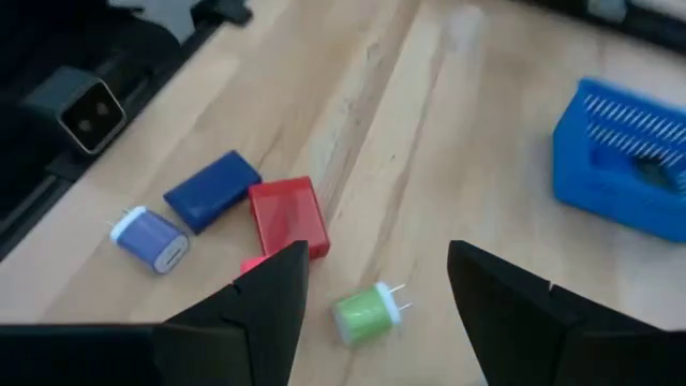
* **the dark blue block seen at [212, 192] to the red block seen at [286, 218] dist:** 5.7 cm
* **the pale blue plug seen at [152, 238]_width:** 2.7 cm
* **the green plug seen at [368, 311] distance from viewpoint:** 20.5 cm
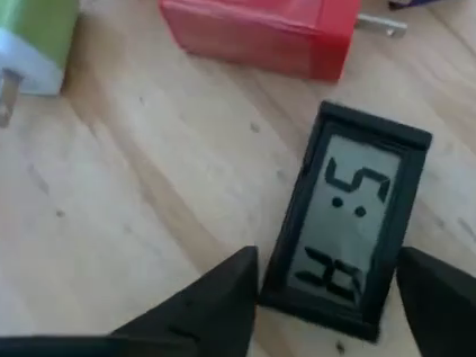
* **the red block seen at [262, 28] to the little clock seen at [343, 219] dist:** 5.8 cm
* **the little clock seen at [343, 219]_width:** 3.3 cm
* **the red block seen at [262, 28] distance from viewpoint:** 10.1 cm
